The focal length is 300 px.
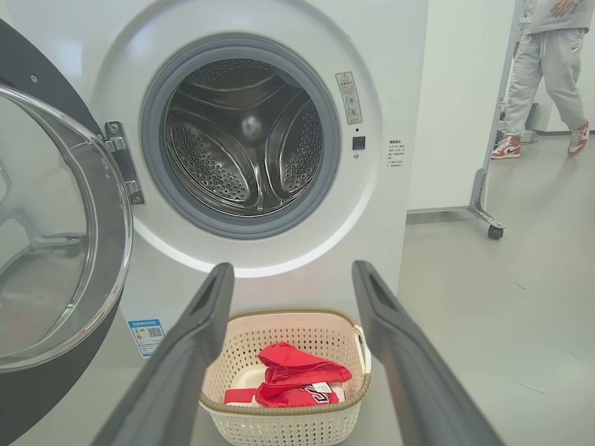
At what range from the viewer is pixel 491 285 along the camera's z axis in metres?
1.08

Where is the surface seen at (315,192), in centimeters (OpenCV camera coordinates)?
(3.6, -5.7, 57.8)

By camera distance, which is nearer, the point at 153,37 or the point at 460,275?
the point at 153,37

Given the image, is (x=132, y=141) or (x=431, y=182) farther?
(x=431, y=182)

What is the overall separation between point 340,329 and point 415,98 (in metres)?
0.46

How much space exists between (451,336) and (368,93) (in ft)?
2.26

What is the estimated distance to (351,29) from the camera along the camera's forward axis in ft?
1.52

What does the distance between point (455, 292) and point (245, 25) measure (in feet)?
3.24

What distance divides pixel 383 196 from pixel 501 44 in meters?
0.95

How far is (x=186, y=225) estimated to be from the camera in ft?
1.90

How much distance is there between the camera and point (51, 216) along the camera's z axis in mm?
348

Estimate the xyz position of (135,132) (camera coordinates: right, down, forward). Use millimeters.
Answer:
(-272, -153, 499)

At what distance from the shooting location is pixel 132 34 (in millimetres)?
441

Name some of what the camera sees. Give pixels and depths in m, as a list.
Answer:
- basket (287,419): 0.456 m

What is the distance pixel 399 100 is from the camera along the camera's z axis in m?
0.51

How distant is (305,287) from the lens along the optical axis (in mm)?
658

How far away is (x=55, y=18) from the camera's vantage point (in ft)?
1.32
